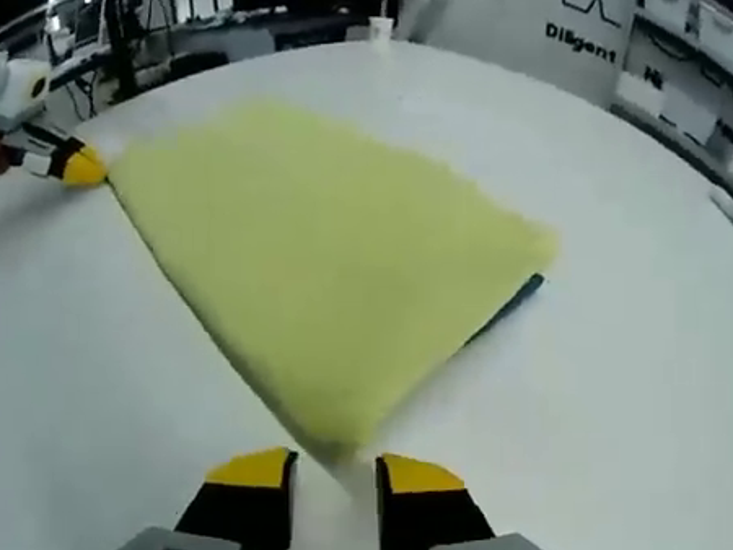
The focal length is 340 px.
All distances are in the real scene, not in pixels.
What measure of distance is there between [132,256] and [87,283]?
39mm

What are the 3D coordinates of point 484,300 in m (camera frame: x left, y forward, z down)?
(-0.062, 0.172, 0.012)

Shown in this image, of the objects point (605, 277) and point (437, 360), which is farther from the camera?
point (605, 277)

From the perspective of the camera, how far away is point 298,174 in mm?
257

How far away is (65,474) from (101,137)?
1.559ft

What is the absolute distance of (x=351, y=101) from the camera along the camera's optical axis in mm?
403

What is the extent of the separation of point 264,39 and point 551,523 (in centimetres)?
240.5

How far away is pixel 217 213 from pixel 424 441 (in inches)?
7.62

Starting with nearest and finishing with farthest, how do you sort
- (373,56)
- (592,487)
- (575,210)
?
1. (592,487)
2. (575,210)
3. (373,56)

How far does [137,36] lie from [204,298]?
3.28 m

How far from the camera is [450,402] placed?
0.14m

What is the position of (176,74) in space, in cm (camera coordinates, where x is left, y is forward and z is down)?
(142.3, 206.1, -162.5)

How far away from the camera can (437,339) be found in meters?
0.15

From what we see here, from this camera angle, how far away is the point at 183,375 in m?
0.14

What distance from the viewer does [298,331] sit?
6.24 inches

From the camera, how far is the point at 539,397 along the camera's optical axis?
14.5 centimetres

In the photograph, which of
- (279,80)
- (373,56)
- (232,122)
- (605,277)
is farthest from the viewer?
(373,56)

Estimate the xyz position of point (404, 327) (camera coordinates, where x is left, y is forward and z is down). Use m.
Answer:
(-0.018, 0.159, 0.025)

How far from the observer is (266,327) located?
0.16m

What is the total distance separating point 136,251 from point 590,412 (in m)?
0.29

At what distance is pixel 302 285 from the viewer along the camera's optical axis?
178 mm

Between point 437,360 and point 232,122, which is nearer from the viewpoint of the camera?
point 437,360

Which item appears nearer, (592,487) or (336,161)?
(592,487)
